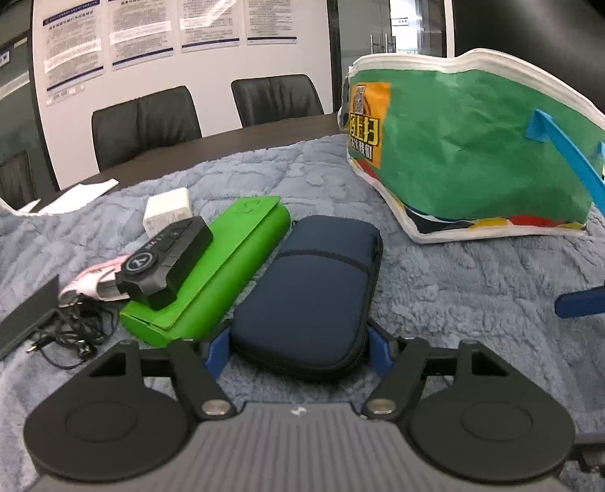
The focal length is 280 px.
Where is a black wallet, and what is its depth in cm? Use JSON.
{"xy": [301, 321], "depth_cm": 13.2}
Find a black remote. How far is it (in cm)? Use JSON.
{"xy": [154, 274], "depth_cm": 13.8}
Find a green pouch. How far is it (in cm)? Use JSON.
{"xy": [438, 139], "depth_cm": 16.2}
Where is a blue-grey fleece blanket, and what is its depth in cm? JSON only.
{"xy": [492, 291], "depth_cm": 15.7}
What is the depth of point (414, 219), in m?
0.198
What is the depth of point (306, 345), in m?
0.122
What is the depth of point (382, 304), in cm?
16.0
